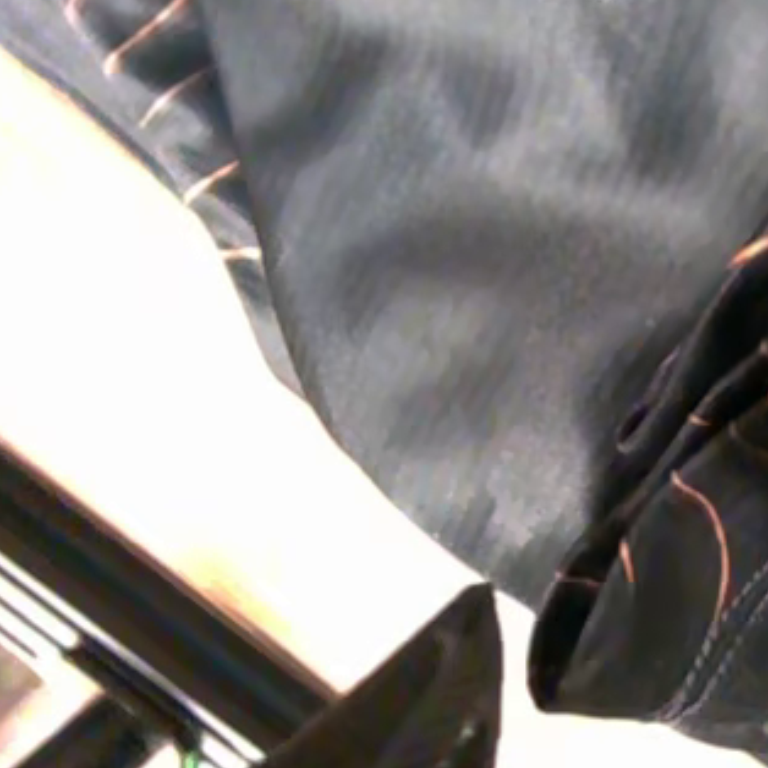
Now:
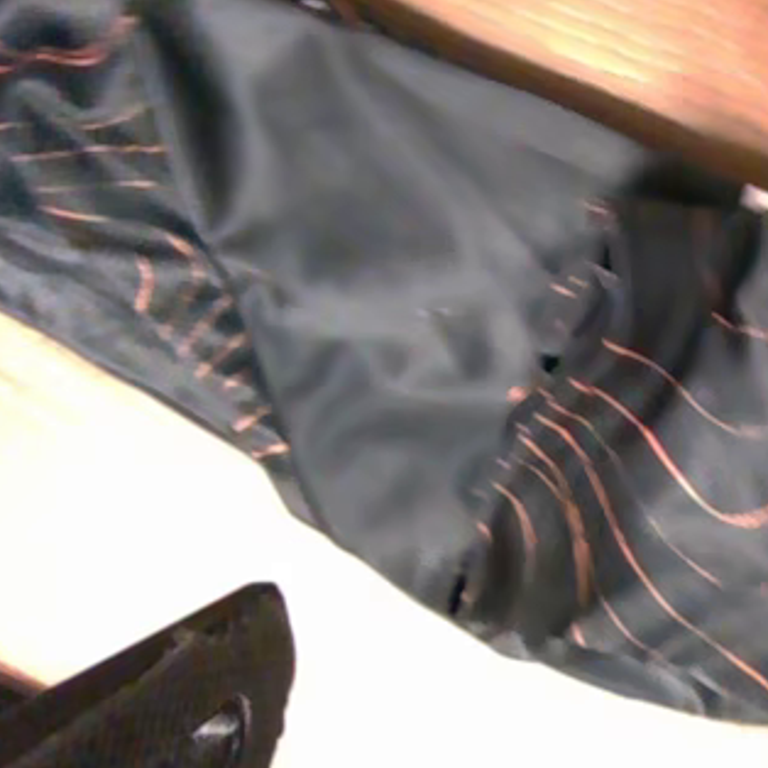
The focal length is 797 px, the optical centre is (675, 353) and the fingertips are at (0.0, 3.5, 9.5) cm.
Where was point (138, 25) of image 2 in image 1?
out of view
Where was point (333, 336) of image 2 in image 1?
[359, 21]
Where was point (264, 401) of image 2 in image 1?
[225, 149]
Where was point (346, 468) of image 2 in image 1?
[369, 319]
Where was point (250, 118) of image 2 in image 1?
out of view
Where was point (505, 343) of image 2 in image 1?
[743, 91]
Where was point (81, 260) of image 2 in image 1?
out of view
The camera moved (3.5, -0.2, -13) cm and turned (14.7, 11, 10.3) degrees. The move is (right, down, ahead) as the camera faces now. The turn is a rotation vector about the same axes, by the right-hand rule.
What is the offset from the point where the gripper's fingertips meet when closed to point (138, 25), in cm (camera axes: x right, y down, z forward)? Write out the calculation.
Same point in image 1: out of view, so can't triangulate
Depth by eye ≈ 19.7 cm
Right of the camera ≈ -13.5 cm
Down from the camera ≈ -8.2 cm
Offset = (right, down, depth) − fingertips = (-13.5, -8.2, 19.7) − (0.0, 3.5, 9.5) = (-13.5, -11.7, 10.2) cm
Would the fingertips close on that exact spot? no
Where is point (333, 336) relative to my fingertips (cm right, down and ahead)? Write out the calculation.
Same point in image 1: (359, 21)
Lens distortion: small
Corrected for the turn = (359, 21) rotated by (-14.7, -11, -10.3) degrees = (153, 296)
Parallax in x = 153 − 333 = -180 px
Pixels from centre = 153 − 675 = -522 px
Depth = (focal length × move right − pixels from centre × move ahead) / parallax = (797 × 3.5 − (-522) × (-13)) / (-180) = (2789.5 − 6786) / (-180) = -3996.5 / (-180) = 22.2 cm
Right of the camera = (x − centre x) × depth / focal length = (333 − 675) × 22.2 / 797 = -9.5 cm
Down from the camera = (y − centre y) × depth / focal length = (336 − 353) × 22.2 / 797 = -0.5 cm
Offset = (right, down, depth) − fingertips = (-9.5, -0.5, 22.2) − (0.0, 3.5, 9.5) = (-9.5, -4.0, 12.7) cm
Would the fingertips close on that exact spot? no
